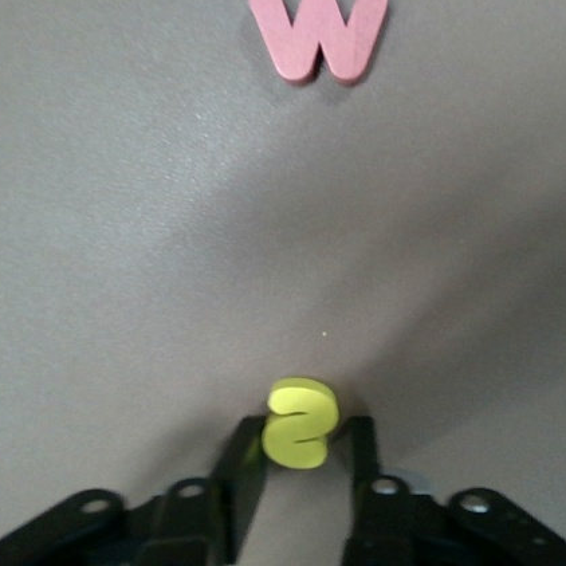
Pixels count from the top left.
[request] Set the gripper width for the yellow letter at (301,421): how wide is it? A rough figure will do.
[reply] 19 millimetres.
